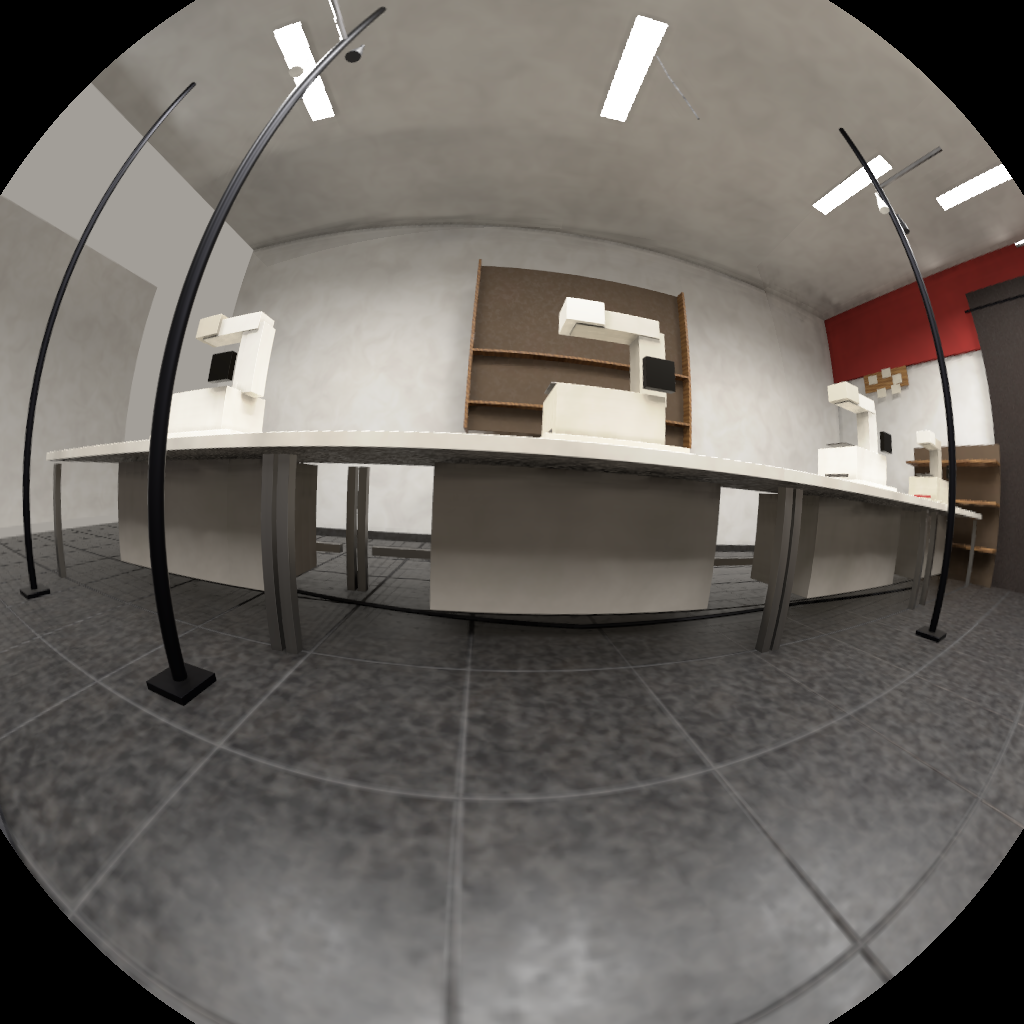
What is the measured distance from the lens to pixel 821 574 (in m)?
1.534

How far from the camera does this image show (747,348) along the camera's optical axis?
410.7 centimetres

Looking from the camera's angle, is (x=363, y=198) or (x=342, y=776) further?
(x=363, y=198)

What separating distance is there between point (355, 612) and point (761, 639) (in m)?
1.889

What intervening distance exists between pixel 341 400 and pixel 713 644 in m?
4.216

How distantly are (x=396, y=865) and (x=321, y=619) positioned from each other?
50.34 inches

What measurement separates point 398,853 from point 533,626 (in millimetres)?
1267

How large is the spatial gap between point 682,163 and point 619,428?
3.574 m

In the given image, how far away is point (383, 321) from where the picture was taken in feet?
12.312

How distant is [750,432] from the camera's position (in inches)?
164.71

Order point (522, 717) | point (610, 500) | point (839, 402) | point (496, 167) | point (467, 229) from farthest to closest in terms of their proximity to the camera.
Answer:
point (467, 229), point (496, 167), point (839, 402), point (610, 500), point (522, 717)

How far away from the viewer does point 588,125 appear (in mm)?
1941

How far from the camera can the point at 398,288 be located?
12.243ft

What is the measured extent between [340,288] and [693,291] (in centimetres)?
475.7

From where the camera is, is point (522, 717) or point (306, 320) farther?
point (306, 320)

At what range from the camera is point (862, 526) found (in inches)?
61.00

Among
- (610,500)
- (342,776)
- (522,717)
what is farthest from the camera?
(610,500)

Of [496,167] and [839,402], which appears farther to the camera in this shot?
[496,167]

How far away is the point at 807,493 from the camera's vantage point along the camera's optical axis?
175.9cm

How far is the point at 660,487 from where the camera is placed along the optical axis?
4.652 ft

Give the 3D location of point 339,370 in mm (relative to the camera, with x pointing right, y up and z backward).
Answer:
(-2051, 1682, -3756)

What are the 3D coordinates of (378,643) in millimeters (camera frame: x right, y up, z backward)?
(-531, -523, -1311)

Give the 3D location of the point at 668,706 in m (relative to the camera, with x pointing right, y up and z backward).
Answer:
(0.484, -0.602, -0.940)
